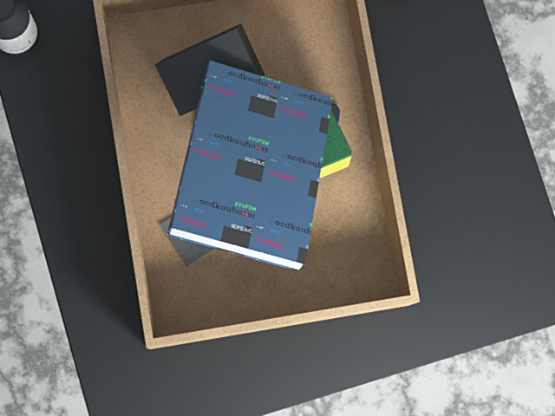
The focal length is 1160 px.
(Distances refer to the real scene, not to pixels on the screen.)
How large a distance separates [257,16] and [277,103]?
15.3 centimetres

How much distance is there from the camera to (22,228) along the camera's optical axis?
209.7 centimetres

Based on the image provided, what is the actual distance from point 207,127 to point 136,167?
0.143 m

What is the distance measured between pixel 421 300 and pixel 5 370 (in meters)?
0.981

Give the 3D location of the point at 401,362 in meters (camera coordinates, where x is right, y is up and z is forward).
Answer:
(0.143, -0.178, 1.333)

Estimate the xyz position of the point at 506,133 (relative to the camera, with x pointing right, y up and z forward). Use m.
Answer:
(0.272, 0.088, 1.379)

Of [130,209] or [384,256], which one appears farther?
[384,256]

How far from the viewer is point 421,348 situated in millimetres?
1336

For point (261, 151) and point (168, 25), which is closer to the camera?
point (261, 151)

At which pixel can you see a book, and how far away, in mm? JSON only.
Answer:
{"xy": [252, 167], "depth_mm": 1232}

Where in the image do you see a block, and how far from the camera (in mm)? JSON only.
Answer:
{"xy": [195, 61], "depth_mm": 1299}

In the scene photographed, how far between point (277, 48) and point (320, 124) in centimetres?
14.2

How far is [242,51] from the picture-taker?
1.290 m

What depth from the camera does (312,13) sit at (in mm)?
1383

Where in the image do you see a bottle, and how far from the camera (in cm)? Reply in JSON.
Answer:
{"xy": [10, 26], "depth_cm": 126.8}

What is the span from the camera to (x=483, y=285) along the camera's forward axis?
135.1cm

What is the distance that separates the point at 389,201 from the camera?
130.7 centimetres

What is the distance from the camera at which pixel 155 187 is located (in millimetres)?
1342

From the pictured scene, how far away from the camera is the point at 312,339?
1.331 m
